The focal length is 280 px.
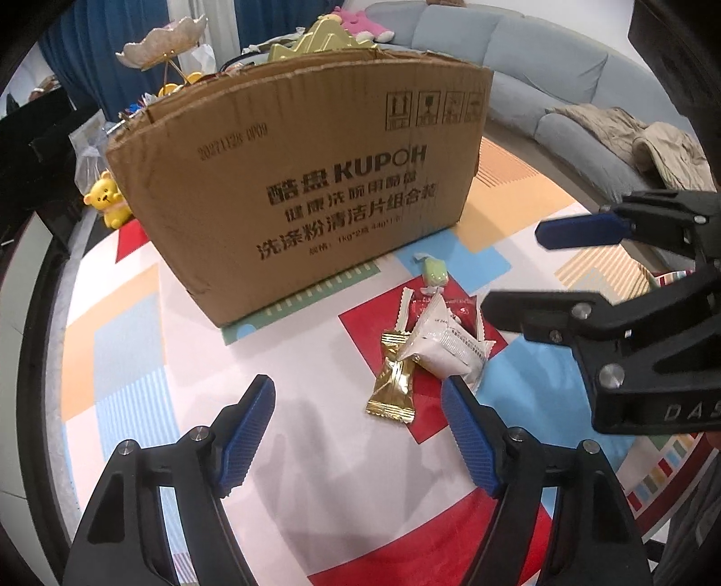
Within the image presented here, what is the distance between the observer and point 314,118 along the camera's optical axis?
106mm

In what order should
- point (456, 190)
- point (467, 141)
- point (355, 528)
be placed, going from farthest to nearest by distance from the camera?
point (456, 190), point (467, 141), point (355, 528)

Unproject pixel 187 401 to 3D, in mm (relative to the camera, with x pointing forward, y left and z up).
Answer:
(163, 122, -68)

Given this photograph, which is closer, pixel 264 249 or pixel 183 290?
pixel 264 249

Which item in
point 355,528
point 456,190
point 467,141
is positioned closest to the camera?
point 355,528

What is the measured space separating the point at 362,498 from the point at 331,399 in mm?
66

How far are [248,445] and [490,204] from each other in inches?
12.03

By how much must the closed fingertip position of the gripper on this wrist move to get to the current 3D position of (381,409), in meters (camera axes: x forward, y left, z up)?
(0.025, -0.014, -0.026)

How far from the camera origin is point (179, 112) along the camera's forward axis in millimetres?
73

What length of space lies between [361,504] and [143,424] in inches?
6.65

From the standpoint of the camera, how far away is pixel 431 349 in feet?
0.469

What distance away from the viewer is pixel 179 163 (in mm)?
89

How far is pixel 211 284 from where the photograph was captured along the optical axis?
0.493 ft

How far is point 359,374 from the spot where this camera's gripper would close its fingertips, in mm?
45

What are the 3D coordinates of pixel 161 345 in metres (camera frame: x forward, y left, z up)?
(0.186, 0.163, -0.033)

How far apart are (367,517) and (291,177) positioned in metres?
0.191

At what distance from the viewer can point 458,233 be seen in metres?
0.240

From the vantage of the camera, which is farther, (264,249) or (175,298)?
(175,298)

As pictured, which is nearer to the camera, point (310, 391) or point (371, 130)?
point (371, 130)

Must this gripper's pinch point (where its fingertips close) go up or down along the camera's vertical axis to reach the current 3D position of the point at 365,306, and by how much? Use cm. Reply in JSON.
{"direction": "up", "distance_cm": 3.5}

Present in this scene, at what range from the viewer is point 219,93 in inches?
3.00

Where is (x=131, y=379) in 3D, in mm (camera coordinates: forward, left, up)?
(170, 190, -61)

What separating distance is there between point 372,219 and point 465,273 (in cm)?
9.1

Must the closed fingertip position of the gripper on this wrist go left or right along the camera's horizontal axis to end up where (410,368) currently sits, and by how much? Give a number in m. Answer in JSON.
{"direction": "right", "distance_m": 0.032}

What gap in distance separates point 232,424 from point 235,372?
0.107m

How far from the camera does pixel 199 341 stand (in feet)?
0.619

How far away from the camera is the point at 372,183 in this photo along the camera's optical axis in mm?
155
